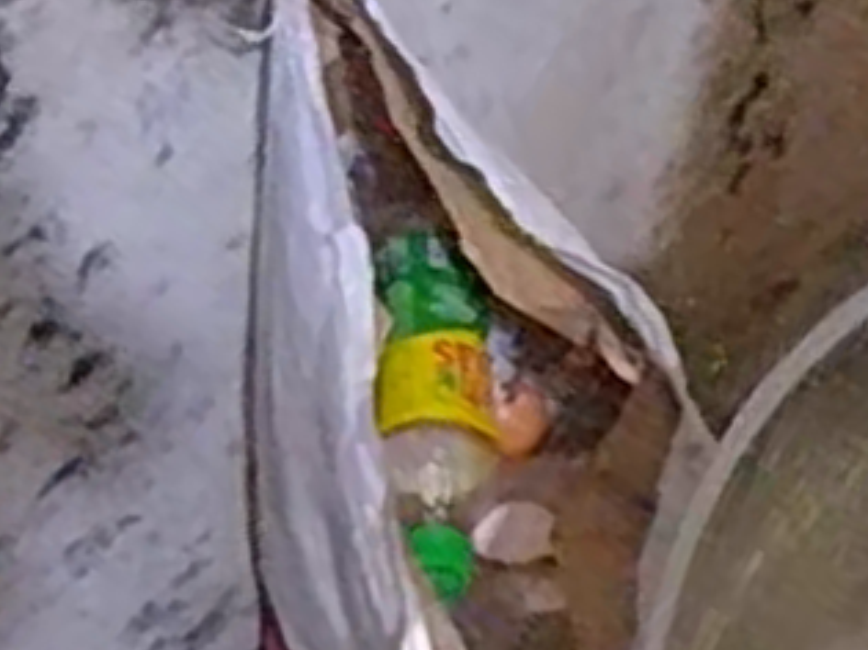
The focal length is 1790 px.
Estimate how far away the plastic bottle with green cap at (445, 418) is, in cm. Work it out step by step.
Endpoints: (427, 231), (450, 605)
Real size ≈ 16.2 cm
Size in pixels = √((450 - 427)² + (605 - 231)²) = 375 px
Distance from the camera = focal length × real size / size in pixels = 1790 × 16.2 / 375 = 77.3 cm
